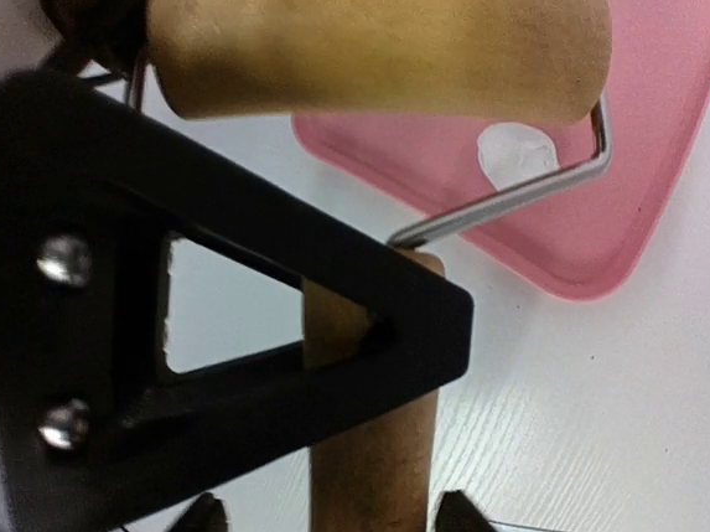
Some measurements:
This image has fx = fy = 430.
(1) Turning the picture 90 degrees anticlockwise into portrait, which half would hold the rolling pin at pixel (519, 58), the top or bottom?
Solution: Top.
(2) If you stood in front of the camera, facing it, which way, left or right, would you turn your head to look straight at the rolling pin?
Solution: Left.
